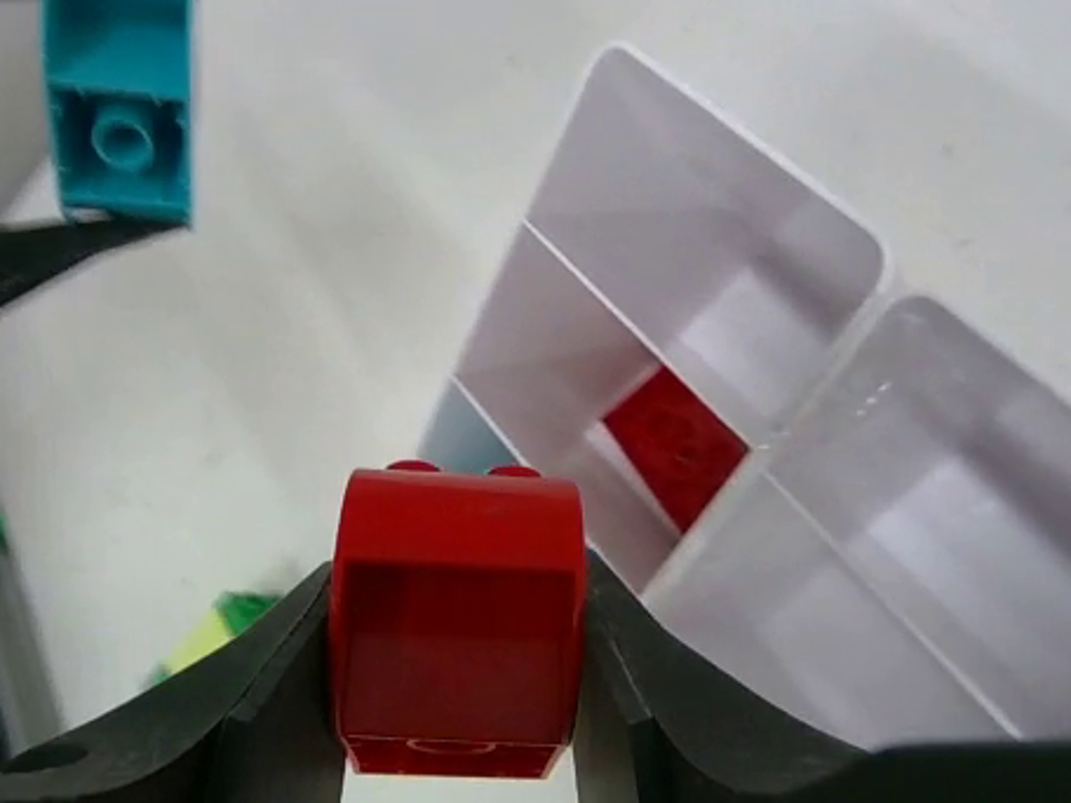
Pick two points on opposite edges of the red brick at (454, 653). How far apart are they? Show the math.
Actual size ≈ 4.2 cm
Edge pixels: (449, 775), (463, 474)
Apparent size = √((463 − 449)² + (775 − 474)²) = 301 px
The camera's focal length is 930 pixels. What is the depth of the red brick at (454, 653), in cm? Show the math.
Depth = focal length × actual size / apparent size = 930 × 4.2 / 301 = 13.0 cm
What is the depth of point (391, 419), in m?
0.411
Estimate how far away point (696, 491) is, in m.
0.309
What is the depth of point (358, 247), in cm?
44.2
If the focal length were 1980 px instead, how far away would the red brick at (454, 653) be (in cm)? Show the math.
Depth = focal length × actual size / apparent size = 1980 × 4.2 / 301 = 27.6 cm
